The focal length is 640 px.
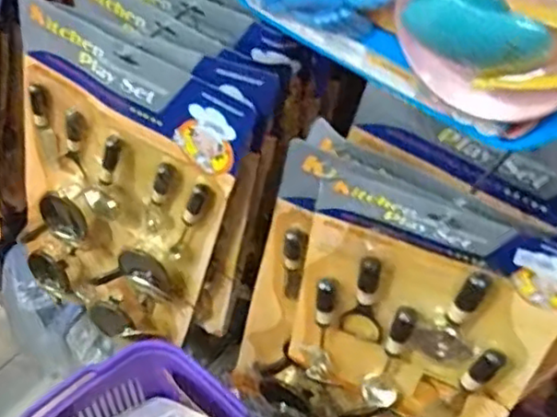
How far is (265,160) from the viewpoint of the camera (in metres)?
0.704

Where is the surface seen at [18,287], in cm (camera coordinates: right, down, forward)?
(-51.5, 15.8, 121.0)

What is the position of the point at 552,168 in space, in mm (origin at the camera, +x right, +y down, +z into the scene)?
(228, -33, 605)

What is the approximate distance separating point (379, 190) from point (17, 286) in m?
0.896

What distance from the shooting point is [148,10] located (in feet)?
2.166

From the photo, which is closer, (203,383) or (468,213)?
(468,213)

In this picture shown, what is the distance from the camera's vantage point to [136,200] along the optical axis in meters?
0.734

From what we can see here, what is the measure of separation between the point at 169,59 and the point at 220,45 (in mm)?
55

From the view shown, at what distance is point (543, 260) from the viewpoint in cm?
53.8

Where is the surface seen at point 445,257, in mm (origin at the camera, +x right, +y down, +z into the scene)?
(136, 41, 575)

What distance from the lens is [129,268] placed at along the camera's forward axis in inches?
32.21

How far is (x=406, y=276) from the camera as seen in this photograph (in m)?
0.606

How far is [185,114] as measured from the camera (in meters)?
0.637

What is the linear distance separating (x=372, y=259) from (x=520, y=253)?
0.391 ft

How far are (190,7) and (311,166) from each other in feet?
0.715

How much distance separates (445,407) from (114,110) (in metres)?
0.456

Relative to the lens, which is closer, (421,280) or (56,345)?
(421,280)

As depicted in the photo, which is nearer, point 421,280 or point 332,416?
point 421,280

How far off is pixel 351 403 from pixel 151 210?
13.34 inches

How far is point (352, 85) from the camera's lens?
0.715 meters

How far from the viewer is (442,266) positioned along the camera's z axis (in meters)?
0.582

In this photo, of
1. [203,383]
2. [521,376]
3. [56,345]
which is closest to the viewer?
[521,376]

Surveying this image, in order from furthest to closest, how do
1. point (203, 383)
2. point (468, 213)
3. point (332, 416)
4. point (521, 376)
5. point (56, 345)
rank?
point (56, 345), point (332, 416), point (203, 383), point (521, 376), point (468, 213)
